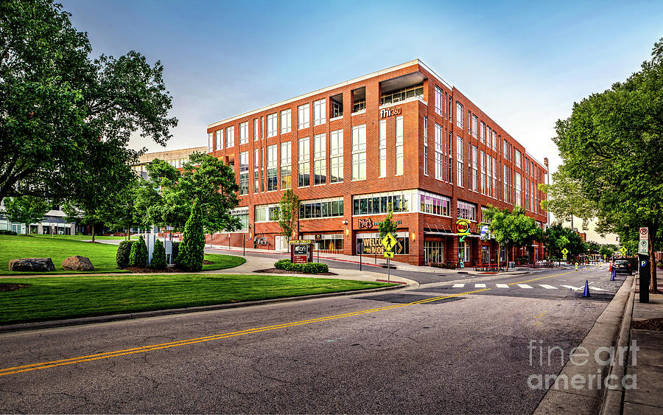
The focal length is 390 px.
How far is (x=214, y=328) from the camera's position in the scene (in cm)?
984

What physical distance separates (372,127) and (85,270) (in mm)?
39076

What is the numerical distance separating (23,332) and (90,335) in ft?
5.90

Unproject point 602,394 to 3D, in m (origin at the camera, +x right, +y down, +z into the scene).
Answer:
(3.82, 2.63, 5.54)

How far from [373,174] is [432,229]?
1053 cm

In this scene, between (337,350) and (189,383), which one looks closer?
(189,383)

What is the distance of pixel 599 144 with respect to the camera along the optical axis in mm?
16344

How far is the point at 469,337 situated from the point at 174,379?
6369 millimetres

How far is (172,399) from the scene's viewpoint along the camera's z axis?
16.5ft

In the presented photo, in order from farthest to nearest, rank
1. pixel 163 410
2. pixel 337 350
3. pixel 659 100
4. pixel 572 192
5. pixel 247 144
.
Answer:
pixel 247 144
pixel 572 192
pixel 659 100
pixel 337 350
pixel 163 410

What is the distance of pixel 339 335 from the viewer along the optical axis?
29.3ft

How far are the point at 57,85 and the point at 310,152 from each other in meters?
46.9

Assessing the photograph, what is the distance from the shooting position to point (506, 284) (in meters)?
25.8

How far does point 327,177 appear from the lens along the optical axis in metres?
58.0

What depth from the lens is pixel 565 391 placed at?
5.69 metres

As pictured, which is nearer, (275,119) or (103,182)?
(103,182)

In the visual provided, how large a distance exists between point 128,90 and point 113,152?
2.85 metres

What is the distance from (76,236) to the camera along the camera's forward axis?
77.8 meters

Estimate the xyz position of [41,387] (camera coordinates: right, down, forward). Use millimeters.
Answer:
(-4010, 2487, 5449)

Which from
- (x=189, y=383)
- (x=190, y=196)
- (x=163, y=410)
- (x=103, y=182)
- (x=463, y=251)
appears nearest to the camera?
(x=163, y=410)

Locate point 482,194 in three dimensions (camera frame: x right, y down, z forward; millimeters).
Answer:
(25265, -2100, 66062)

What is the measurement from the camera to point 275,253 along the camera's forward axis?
53875 millimetres

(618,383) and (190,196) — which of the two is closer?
(618,383)
